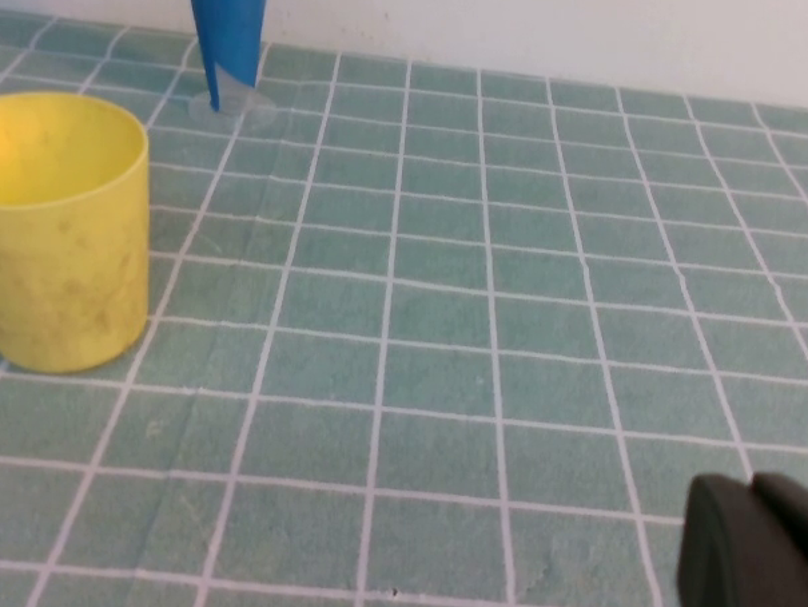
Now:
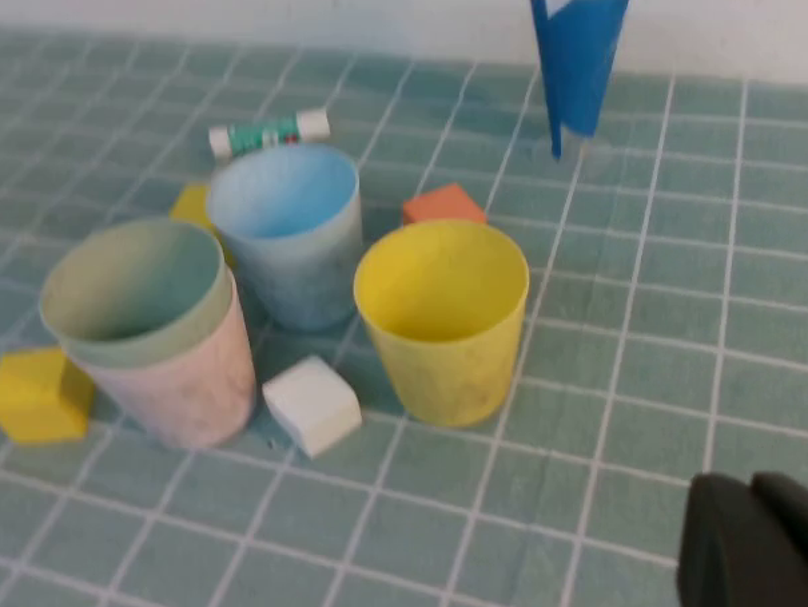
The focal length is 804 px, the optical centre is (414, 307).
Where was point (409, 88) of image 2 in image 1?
[43, 45]
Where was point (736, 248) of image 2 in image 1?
[403, 193]
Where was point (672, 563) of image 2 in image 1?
[341, 490]
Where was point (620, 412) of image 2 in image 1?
[282, 343]
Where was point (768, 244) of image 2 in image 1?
[434, 189]
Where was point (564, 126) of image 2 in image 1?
[218, 67]
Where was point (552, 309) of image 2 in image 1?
[205, 248]
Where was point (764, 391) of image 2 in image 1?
[436, 315]
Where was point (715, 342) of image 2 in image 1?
[384, 273]
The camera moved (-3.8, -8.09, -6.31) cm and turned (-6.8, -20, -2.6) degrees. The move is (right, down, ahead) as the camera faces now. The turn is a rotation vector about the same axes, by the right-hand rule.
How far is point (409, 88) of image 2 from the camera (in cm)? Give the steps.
In image 1: (43, 45)
Lens distortion: small
Without the rotation = (43, 45) rotated by (6.8, 20, 2.6) degrees = (351, -47)
Shift in y = -47 - 88 = -135 px
Pixels from centre = -47 - 307 = -354 px
Depth = (focal length × move down - pixels from centre × move ahead) / shift = (804 × (-8.09) - (-354) × (-6.31)) / (-135) = (-6504.36 - 2233.74) / (-135) = -8738.1 / (-135) = 64.7 cm
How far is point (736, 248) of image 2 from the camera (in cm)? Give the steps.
In image 1: (403, 193)
Lens distortion: small
Without the rotation = (403, 193) rotated by (6.8, 20, 2.6) degrees = (706, 89)
Shift in y = 89 - 248 = -159 px
Pixels from centre = 89 - 307 = -218 px
Depth = (focal length × move down - pixels from centre × move ahead) / shift = (804 × (-8.09) - (-218) × (-6.31)) / (-159) = (-6504.36 - 1375.58) / (-159) = -7879.94 / (-159) = 49.6 cm
